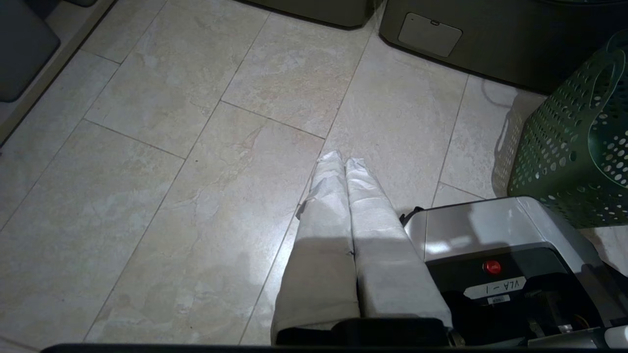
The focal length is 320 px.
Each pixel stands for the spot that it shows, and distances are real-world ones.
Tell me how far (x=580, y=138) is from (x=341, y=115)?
22.06 inches

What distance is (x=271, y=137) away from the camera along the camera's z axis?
920mm

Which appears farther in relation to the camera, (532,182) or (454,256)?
(532,182)

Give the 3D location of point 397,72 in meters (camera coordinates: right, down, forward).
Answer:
(0.261, -0.339, 0.998)

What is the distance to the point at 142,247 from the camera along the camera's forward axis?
814mm

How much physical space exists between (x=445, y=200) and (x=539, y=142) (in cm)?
26.4

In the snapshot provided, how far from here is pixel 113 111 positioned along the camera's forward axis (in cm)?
92.7

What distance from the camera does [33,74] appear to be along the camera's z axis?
0.880 metres

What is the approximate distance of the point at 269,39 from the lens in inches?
40.46

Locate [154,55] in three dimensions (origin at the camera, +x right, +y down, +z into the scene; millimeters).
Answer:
(-499, -394, 994)

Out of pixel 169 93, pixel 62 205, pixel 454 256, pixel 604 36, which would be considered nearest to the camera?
pixel 454 256

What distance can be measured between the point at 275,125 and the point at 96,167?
0.507 meters

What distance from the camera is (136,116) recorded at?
0.925 m

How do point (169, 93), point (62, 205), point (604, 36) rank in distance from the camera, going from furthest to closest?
point (169, 93) > point (62, 205) > point (604, 36)

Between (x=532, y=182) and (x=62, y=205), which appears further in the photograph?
(x=62, y=205)

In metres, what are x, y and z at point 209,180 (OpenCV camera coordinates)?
(-0.287, -0.002, 0.875)

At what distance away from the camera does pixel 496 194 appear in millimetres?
875

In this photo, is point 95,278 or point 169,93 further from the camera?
point 169,93

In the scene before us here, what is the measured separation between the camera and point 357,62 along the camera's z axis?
100.8 cm

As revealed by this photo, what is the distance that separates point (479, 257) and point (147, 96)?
3.153ft

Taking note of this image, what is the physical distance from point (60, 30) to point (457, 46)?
117.3cm

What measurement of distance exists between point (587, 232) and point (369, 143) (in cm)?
63.9

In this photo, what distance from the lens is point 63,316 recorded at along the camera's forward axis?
2.494ft
